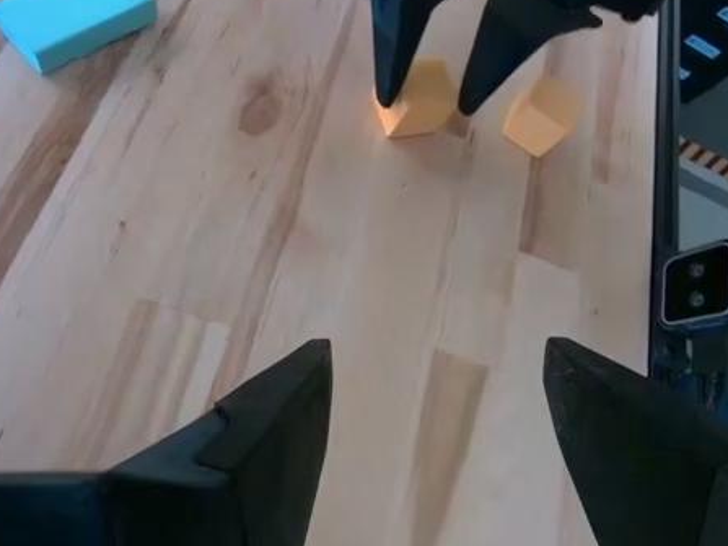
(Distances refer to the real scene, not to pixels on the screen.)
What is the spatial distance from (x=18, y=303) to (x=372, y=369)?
0.475 ft

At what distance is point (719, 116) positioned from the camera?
1709mm

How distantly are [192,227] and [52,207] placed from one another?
0.180 feet

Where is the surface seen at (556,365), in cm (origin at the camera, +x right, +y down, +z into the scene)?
(3.7, 1.8, 9.9)

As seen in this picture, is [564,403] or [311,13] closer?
[564,403]

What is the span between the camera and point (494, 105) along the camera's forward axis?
31.7 cm

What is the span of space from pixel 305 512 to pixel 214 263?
0.550 feet

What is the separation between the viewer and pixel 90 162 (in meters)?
0.23

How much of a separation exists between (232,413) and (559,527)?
0.23 meters

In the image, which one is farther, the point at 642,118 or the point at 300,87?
the point at 642,118

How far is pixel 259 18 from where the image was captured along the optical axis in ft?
0.93

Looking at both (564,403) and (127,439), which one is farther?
(127,439)

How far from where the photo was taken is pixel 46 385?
0.20 metres

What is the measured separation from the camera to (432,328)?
26.1 centimetres

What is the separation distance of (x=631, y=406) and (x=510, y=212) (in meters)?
0.23

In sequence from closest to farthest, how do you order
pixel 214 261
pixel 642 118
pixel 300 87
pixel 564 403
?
1. pixel 564 403
2. pixel 214 261
3. pixel 300 87
4. pixel 642 118

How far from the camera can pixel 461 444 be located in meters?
0.25

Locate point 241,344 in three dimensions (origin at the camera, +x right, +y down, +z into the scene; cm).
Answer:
(-5.2, 3.1, 23.1)

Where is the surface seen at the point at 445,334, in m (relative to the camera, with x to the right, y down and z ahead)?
(0.041, 0.031, 0.261)

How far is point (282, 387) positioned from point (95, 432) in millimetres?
158

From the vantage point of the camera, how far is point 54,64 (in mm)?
239

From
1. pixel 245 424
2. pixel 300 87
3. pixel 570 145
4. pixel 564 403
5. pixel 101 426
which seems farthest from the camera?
pixel 570 145

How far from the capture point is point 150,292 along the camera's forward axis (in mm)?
226
